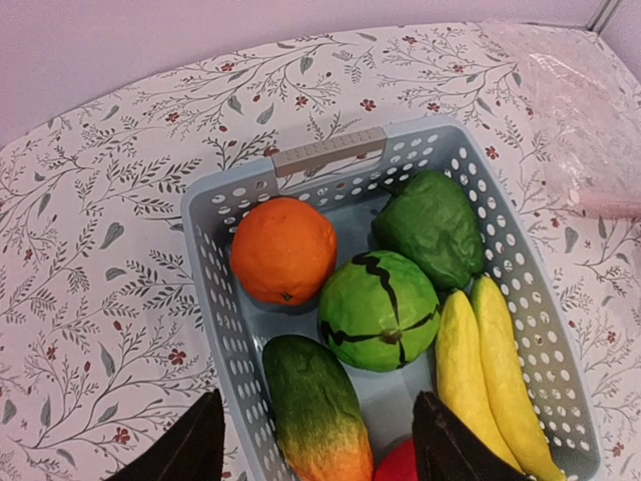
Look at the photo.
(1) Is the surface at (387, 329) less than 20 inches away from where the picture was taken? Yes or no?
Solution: yes
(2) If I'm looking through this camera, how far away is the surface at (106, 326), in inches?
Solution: I'd estimate 10.1 inches.
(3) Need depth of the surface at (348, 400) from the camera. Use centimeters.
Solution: I'd say 19.8 centimeters.
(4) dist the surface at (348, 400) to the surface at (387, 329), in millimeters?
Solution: Estimated: 57 millimeters.
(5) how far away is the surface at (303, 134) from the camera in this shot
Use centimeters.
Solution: Around 32.8 centimeters.
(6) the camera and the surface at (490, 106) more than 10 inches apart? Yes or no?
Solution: yes
